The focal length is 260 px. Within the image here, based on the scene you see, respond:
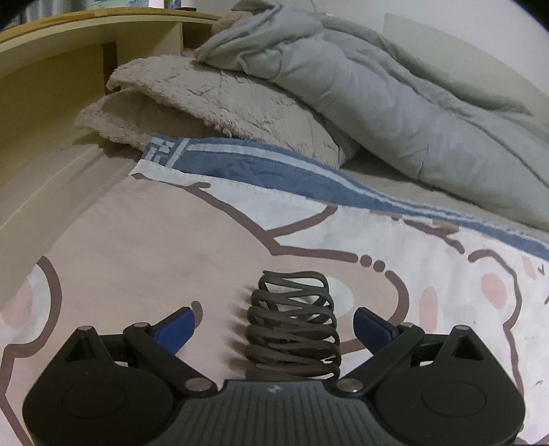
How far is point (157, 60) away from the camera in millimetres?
295

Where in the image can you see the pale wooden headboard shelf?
(51,86)

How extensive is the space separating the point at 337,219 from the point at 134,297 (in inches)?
8.67

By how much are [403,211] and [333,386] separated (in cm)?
29.7

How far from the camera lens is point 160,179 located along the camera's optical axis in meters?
0.289

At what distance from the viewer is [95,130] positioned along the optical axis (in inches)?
13.61

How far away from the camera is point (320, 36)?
1.049ft

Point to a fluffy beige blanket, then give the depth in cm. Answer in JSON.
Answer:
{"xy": [206, 100], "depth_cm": 29.7}

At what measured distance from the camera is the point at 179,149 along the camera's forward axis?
32.4cm

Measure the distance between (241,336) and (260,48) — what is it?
0.350 metres

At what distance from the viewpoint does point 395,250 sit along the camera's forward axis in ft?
0.821

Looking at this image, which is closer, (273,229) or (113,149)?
(273,229)

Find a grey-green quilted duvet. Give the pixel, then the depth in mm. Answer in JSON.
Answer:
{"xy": [377, 96], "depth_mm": 324}

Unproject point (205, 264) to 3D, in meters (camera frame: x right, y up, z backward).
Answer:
(-0.061, -0.013, -0.225)

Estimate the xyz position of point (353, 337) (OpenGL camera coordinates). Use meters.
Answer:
(0.065, -0.071, -0.194)

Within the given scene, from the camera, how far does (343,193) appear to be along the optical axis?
1.023 ft

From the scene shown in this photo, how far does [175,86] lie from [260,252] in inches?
10.64

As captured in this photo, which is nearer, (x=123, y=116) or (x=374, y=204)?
(x=374, y=204)

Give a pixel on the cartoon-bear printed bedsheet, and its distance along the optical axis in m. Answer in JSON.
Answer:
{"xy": [137, 240], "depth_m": 0.222}

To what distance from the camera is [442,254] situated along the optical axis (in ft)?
0.797

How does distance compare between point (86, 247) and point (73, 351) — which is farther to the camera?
point (86, 247)
